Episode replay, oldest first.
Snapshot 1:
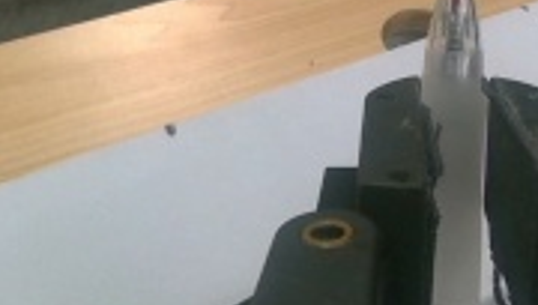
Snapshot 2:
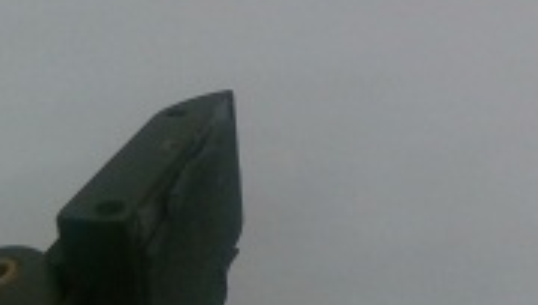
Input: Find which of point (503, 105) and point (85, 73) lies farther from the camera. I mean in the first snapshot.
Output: point (85, 73)
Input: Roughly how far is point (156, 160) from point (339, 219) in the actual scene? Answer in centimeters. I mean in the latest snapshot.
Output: about 10.1 cm
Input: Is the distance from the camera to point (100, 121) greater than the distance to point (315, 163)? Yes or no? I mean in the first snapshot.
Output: yes
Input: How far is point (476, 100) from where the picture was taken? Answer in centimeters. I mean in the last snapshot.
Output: about 20.1 cm
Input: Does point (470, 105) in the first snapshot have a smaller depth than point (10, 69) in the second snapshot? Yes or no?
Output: yes
